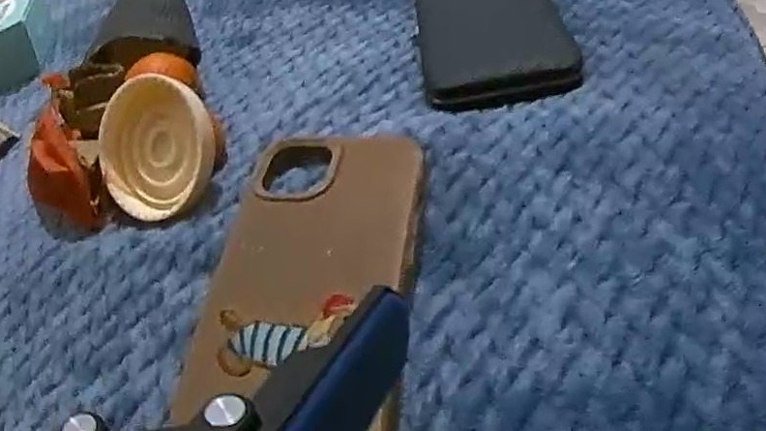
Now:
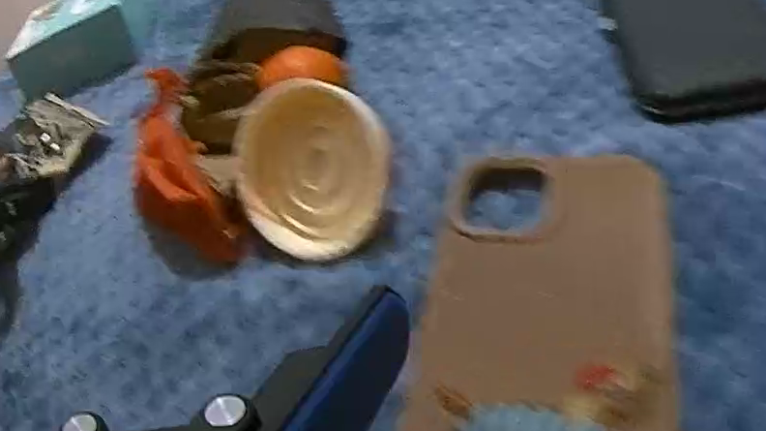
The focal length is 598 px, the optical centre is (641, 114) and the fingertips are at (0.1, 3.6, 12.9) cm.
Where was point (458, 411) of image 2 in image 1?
[235, 328]
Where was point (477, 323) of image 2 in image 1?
[258, 263]
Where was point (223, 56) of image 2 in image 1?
[98, 60]
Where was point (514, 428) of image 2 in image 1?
[270, 341]
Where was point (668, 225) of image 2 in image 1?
[421, 189]
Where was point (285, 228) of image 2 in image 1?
[135, 197]
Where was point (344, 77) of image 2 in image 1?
[194, 79]
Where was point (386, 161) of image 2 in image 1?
[209, 141]
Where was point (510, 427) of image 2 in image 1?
[267, 340]
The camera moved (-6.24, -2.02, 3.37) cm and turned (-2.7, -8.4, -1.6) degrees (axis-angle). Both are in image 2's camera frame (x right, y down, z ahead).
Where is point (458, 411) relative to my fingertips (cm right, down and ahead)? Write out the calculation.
In image 1: (235, 328)
Lens distortion: too large to triangulate
Depth by eye ≈ 14.0 cm
Right of the camera ≈ -4.9 cm
Down from the camera ≈ 7.9 cm
Offset = (right, down, depth) - fingertips = (-4.9, 7.9, 14.0) - (0.1, 3.6, 12.9) = (-5.0, 4.3, 1.1) cm
If I closed now, would that point be between the fingertips? no
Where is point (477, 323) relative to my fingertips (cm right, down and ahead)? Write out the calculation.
In image 1: (258, 263)
Lens distortion: too large to triangulate
Depth by eye ≈ 16.2 cm
Right of the camera ≈ -4.8 cm
Down from the camera ≈ 6.1 cm
Offset = (right, down, depth) - fingertips = (-4.8, 6.1, 16.2) - (0.1, 3.6, 12.9) = (-4.9, 2.5, 3.3) cm
If I closed now, would that point be between the fingertips? no
